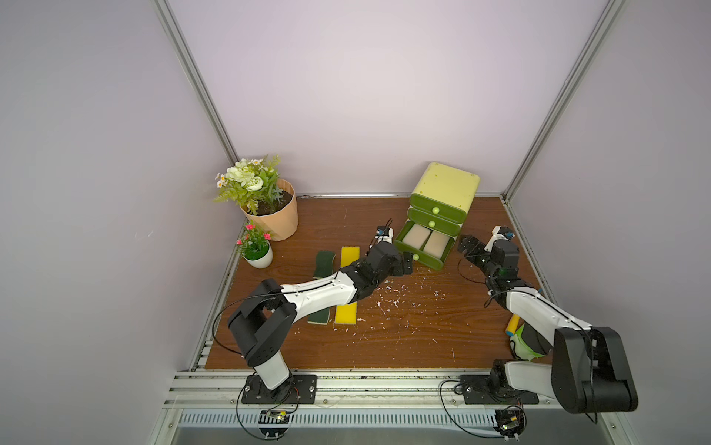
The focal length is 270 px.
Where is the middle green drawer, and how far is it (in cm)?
(420, 216), 97.4 cm
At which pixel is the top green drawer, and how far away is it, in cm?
(432, 206), 92.5 cm
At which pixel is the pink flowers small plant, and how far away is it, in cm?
(255, 244), 95.5 cm
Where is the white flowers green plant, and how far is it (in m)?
(254, 184), 0.843 m
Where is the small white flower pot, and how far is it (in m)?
(264, 261), 0.949 m
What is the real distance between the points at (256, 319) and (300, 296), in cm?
8.8
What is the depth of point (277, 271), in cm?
99.7
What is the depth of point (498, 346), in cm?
81.4
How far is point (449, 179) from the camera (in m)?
0.996
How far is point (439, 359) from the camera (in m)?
0.805
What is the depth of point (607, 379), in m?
0.420
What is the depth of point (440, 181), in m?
0.988
